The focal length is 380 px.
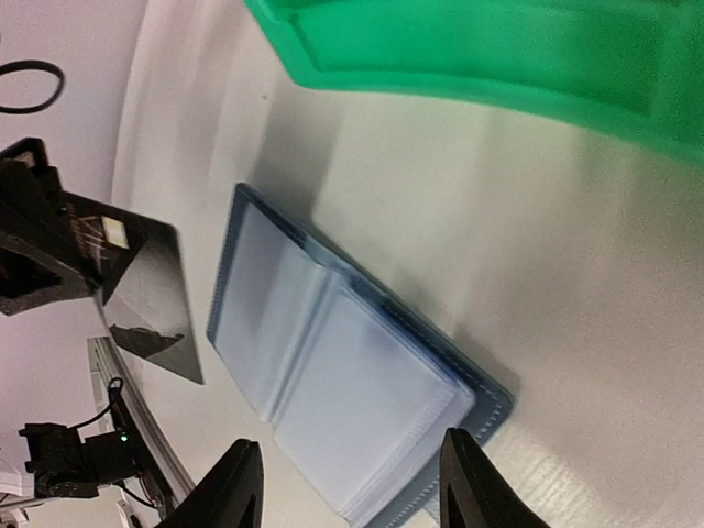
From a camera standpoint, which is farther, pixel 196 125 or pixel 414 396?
pixel 196 125

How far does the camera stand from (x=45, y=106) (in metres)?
0.330

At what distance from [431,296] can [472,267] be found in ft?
0.057

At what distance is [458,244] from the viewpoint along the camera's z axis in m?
0.113

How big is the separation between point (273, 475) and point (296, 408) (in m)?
0.071

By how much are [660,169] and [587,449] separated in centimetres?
7.9

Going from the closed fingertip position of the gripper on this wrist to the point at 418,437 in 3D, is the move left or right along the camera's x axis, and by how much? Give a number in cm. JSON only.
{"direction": "right", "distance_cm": 2.6}

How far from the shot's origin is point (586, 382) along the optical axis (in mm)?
86

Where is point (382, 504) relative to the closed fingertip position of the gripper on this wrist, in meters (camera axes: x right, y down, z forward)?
(0.016, 0.043, 0.035)

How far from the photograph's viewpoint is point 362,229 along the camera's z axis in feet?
0.457

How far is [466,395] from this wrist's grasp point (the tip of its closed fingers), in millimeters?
41

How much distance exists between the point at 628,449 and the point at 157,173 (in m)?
0.347

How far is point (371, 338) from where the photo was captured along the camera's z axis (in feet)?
0.425

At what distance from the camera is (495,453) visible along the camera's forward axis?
0.345 feet

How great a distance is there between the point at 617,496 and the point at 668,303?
0.059m

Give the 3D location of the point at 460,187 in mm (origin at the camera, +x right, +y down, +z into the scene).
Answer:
(36, -24, 111)

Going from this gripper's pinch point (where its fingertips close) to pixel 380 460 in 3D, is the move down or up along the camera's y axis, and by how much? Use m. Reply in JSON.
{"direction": "down", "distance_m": 0.021}

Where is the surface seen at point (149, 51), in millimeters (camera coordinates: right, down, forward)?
(-213, -233, 329)

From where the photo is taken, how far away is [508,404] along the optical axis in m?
0.100

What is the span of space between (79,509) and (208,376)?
0.762m

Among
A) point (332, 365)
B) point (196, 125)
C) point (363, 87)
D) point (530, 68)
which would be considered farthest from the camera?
point (196, 125)

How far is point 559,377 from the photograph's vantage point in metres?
0.092

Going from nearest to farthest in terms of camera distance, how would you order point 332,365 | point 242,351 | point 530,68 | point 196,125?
point 530,68, point 332,365, point 242,351, point 196,125

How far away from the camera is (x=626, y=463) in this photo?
0.076 m

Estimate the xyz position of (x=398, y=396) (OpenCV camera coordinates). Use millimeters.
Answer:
(18, 45, 122)

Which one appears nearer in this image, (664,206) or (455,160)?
(664,206)
